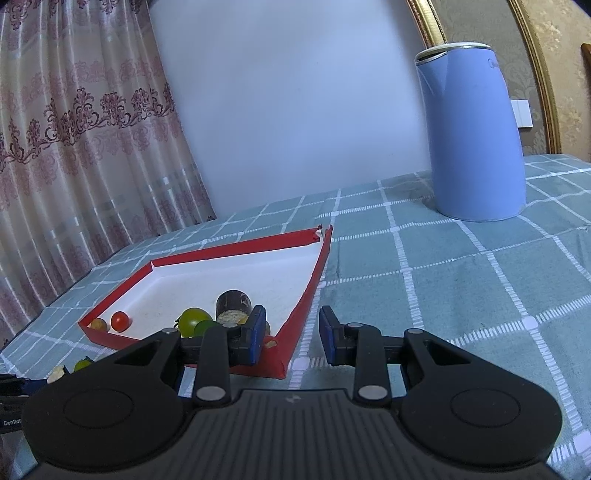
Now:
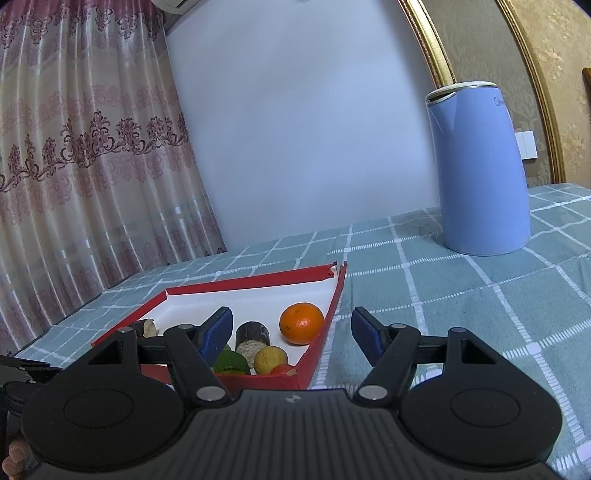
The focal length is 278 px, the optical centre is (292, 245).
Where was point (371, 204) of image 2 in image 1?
[361, 168]
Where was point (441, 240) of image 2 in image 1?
[432, 204]
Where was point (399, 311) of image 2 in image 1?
[387, 278]
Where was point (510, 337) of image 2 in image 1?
[505, 310]
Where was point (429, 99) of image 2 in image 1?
[418, 58]
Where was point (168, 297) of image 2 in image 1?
[154, 269]
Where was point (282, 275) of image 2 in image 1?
[266, 241]
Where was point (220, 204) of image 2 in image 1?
[209, 172]
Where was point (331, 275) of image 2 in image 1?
[317, 239]
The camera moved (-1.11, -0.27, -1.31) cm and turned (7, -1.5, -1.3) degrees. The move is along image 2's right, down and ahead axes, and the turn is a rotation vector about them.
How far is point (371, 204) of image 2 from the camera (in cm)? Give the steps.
In image 1: (361, 168)
Lens distortion: small
Without the rotation = (361, 168) rotated by (-7, 1.5, 1.3) degrees = (368, 205)
Shift in x = 368 - 371 = -3 px, too small to triangulate
Depth by eye ≈ 104.6 cm
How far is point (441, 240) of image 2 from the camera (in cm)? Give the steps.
In image 1: (432, 204)
Lens distortion: too large to triangulate
Depth by eye ≈ 39.4 cm
